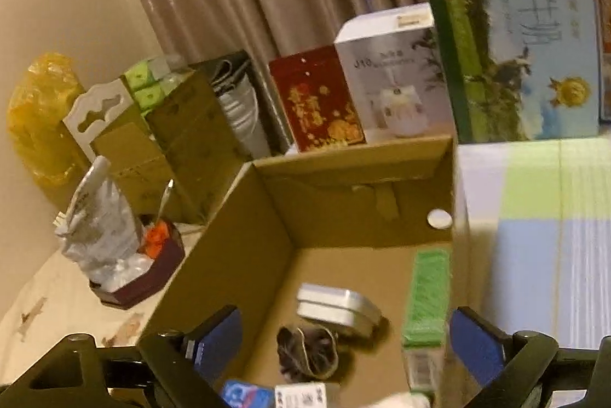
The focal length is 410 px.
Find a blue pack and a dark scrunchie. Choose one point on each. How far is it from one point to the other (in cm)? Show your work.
Blue pack: at (247, 400), depth ≈ 30.8 cm
Dark scrunchie: at (308, 351), depth ≈ 32.1 cm
Gap across the image ≈ 6.6 cm
Depth gap = 32.1 - 30.8 = 1.3 cm
Total distance = √(gap across the image² + depth gap²) = √(6.6² + 1.3²) = 6.7 cm
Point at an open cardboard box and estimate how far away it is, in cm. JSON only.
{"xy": [217, 252], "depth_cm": 35.6}
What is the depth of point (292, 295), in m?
0.437
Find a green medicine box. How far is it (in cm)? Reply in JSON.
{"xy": [425, 301], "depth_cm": 27.8}
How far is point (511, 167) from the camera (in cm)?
49.0
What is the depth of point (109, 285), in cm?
94.9
